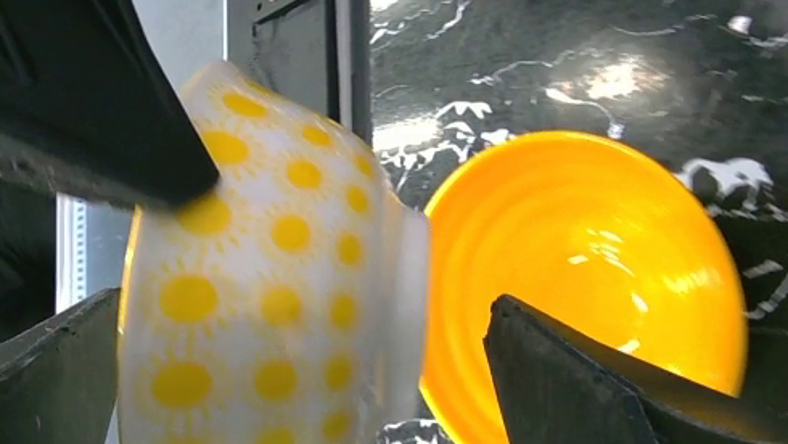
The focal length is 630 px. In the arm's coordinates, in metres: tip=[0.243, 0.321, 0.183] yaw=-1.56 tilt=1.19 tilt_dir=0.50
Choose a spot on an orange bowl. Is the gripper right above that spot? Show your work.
Orange bowl: at (563, 221)
Going straight down, the gripper lands at: (602, 297)
Gap right in the picture ≈ -0.009 m
Gap up in the picture ≈ 0.030 m
Picture right, in the arm's axes = (cos(yaw), sin(yaw)) = (cos(-1.56), sin(-1.56)) = (0.011, -1.000)
Picture up, in the arm's axes = (-sin(yaw), cos(yaw)) = (1.000, 0.011)
Move = gap right × picture right + gap up × picture up = -0.009 × (0.011, -1.000) + 0.030 × (1.000, 0.011) = (0.030, 0.009) m
New position = tip + move = (0.243, 0.321) + (0.030, 0.009) = (0.273, 0.330) m
Length of the move = √(0.030² + 0.009²) = 0.031 m
Lined up (within 0.02 m)? 0.031 ≥ 0.02, so no
